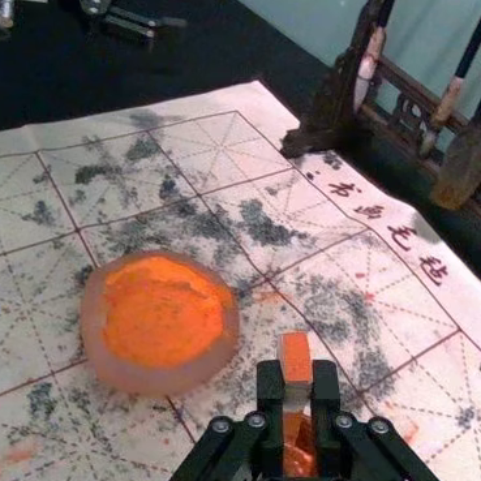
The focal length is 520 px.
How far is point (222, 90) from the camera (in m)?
0.542
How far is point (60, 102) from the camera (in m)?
0.479
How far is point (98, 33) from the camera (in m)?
0.383
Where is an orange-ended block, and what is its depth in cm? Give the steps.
Pixel: (296, 366)
Edge pixels: (295, 333), (295, 385)
Size in pixels = 385 - 333 = 52 px
Real size ≈ 1.5 cm
Depth = focal length × real size / size in pixels = 520 × 1.5 / 52 = 15.0 cm
